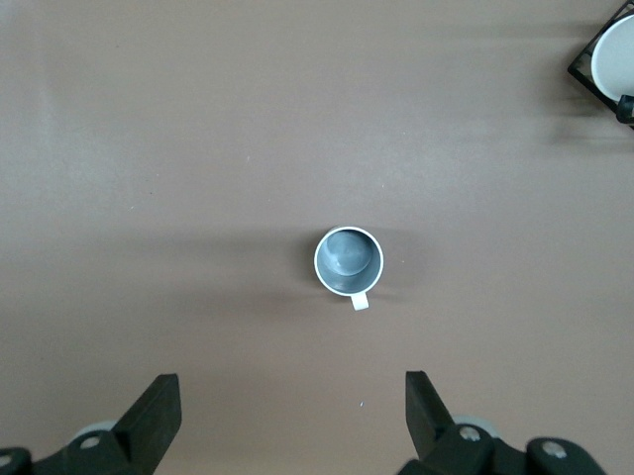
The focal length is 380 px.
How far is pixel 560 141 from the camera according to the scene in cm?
51.9

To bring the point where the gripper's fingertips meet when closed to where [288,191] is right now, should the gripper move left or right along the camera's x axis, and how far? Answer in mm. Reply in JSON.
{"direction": "left", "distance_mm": 33}

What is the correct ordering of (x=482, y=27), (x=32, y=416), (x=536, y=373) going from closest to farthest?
(x=482, y=27)
(x=536, y=373)
(x=32, y=416)

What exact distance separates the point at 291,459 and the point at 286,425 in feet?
0.190

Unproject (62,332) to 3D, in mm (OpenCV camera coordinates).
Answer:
(-398, 146, 588)

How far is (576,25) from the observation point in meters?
0.503

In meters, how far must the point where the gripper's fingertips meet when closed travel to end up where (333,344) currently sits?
0.417

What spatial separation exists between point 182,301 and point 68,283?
7.06 inches

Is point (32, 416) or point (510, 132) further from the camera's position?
point (32, 416)

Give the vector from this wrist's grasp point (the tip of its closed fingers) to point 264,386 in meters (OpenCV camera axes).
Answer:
(-0.072, 0.164, 0.417)

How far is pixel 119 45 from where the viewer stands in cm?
53.8

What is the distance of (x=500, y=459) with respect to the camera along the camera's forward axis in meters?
0.099

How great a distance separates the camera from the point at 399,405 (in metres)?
0.572

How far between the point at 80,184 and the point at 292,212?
0.318 m

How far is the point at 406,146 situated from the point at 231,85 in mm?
260

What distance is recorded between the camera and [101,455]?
9.8 cm

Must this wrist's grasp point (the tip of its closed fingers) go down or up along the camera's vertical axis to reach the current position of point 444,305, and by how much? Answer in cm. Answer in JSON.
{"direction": "down", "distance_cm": 3.6}

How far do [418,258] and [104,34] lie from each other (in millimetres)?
548

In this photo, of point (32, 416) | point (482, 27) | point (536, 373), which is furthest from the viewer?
point (32, 416)

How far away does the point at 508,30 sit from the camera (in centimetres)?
50.8

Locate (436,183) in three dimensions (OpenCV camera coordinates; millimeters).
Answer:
(163, -78, 535)

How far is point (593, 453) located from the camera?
0.563m

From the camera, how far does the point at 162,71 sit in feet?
1.767

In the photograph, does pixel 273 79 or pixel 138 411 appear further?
pixel 273 79

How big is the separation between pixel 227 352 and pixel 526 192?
0.491 m

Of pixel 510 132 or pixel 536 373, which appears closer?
pixel 510 132

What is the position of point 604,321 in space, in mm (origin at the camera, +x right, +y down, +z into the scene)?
(407, 117, 542)
